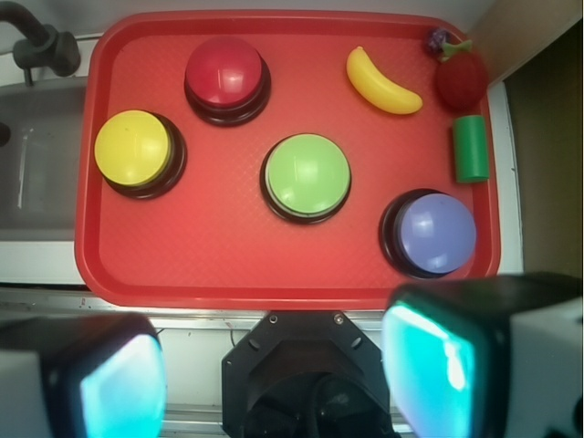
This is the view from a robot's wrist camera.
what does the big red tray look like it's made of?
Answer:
it looks like it's made of plastic.
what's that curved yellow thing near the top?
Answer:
it looks like a toy banana.
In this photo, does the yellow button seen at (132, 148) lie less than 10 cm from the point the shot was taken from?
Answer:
no
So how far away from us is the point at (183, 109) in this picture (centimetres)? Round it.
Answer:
The distance from the camera to the point at (183, 109) is 30 cm.
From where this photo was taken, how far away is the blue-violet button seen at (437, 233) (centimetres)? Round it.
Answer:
The picture puts the blue-violet button seen at (437, 233) at a depth of 26 cm.
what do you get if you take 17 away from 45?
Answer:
you get 28.
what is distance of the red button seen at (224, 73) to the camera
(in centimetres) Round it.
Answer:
Relative to the camera, the red button seen at (224, 73) sits at a depth of 27 cm.
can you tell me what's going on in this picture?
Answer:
a red tray sits beside a small grey sink, with four round buttons in different colours on it. there are a few toy-like items toward the right side, including a green cylinder. the gripper's two glowing blue-green fingers show at the bottom.
